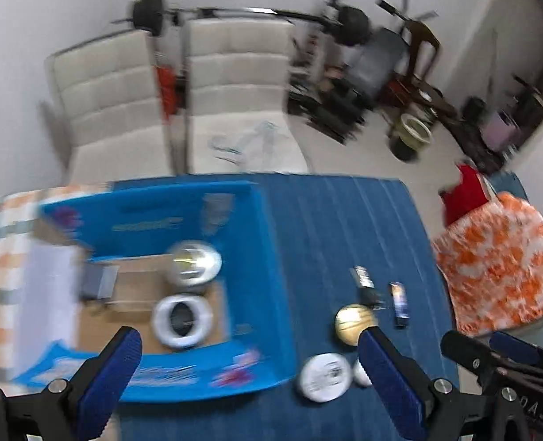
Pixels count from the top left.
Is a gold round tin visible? yes
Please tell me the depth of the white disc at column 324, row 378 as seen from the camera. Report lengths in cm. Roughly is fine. 32 cm
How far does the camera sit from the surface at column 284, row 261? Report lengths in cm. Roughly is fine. 43 cm
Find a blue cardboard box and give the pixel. column 264, row 285
